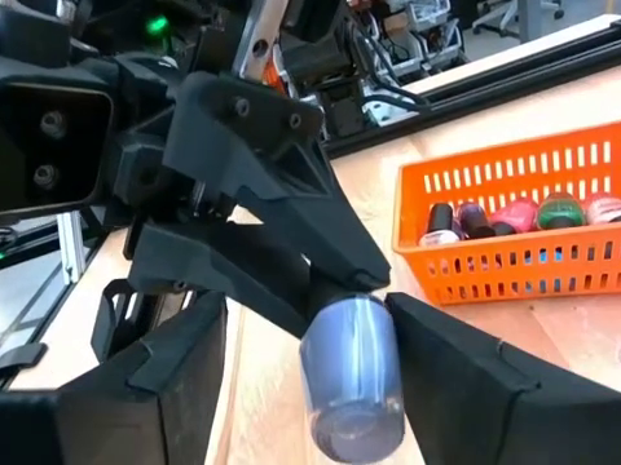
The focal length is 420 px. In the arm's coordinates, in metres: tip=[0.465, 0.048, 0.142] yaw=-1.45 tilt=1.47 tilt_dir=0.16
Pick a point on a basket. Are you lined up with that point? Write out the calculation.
Basket: pixel (604, 258)
Spot straight below the gripper: (302, 307)
Gap right in the image ≈ 0.138 m
Gap up in the image ≈ 0.098 m
Image right, in the arm's axes = (cos(yaw), sin(yaw)) = (cos(-1.45), sin(-1.45)) = (0.121, -0.993)
Image up, in the arm's axes = (-sin(yaw), cos(yaw)) = (0.993, 0.121)
Move = gap right * image right + gap up * image up = 0.138 * (0.121, -0.993) + 0.098 * (0.993, 0.121) = (0.114, -0.125) m
New position = tip + move = (0.465, 0.048) + (0.114, -0.125) = (0.579, -0.077) m
Length of the move = sqrt(0.114^2 + (-0.125)^2) = 0.169 m
Lined up (within 0.02 m)? 0.169 >= 0.02, so no
